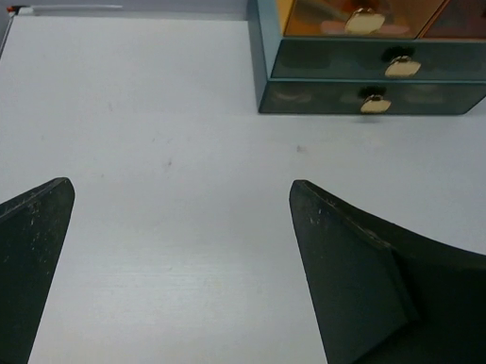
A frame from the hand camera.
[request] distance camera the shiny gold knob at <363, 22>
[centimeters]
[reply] 38.5 centimeters.
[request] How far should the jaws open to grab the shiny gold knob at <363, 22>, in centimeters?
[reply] 4.0 centimeters.
